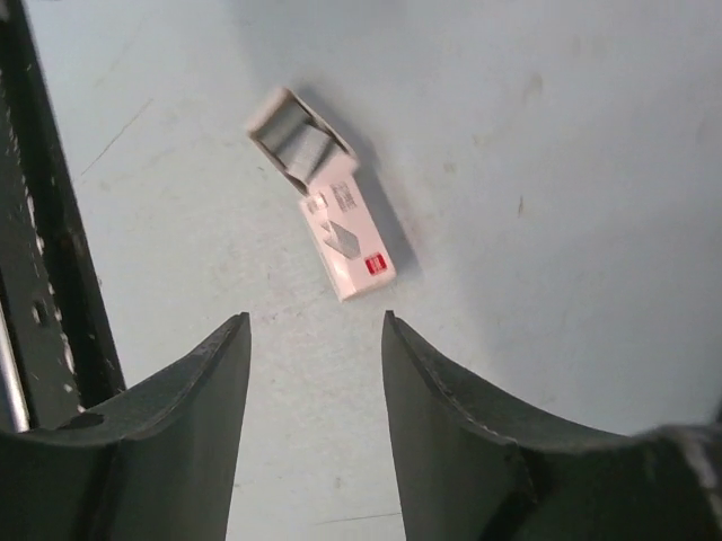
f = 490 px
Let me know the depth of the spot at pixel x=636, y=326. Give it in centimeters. ~22 cm
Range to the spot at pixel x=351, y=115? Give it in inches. ~10 in
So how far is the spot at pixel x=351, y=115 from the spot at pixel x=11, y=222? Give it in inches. ~9 in
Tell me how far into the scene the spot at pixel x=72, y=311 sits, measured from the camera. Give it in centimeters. ~30 cm
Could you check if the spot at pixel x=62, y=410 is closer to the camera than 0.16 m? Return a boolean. false
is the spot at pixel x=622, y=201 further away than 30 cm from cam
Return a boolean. false
